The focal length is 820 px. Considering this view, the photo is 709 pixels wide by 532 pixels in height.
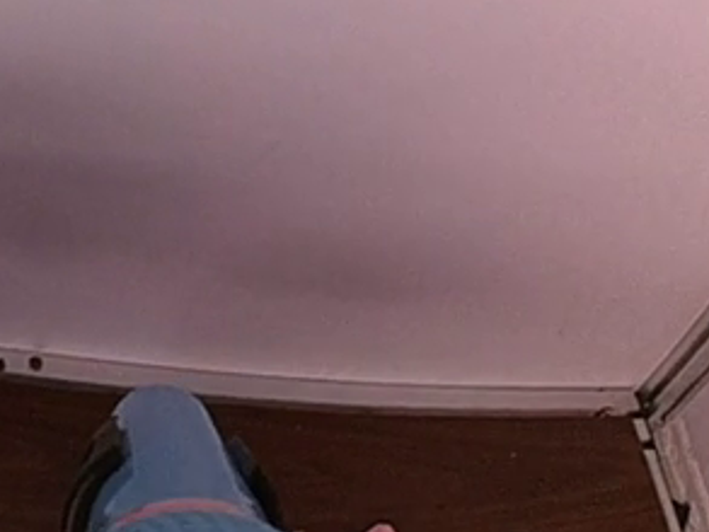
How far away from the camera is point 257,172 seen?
0.45m

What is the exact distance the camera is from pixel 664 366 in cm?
65.5

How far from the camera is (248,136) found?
16.73 inches

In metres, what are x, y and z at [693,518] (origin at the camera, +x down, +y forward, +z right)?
(0.213, 0.624, 0.281)

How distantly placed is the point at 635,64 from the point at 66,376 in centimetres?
40.6

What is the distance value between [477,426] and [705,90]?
28.4 cm

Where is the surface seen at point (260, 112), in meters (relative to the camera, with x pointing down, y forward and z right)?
(-0.079, 0.414, -0.048)

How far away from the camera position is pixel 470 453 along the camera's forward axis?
0.57 meters

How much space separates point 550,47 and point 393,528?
31.0 centimetres

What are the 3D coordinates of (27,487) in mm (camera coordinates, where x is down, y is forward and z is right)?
(139, 460, -192)

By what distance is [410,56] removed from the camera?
1.321ft

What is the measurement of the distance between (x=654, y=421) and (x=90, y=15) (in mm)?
548

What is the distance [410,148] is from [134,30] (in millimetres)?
163

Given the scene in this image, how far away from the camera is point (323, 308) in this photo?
53.5 cm

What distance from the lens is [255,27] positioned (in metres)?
0.38

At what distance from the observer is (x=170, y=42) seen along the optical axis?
377 millimetres

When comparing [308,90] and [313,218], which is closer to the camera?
[308,90]

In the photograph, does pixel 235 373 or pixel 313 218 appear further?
pixel 235 373

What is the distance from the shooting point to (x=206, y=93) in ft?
1.32

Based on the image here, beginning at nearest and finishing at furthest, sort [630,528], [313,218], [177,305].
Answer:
1. [313,218]
2. [177,305]
3. [630,528]

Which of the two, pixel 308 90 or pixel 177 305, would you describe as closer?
pixel 308 90

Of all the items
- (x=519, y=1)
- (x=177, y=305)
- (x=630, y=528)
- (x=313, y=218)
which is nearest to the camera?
(x=519, y=1)

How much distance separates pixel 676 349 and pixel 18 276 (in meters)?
0.50
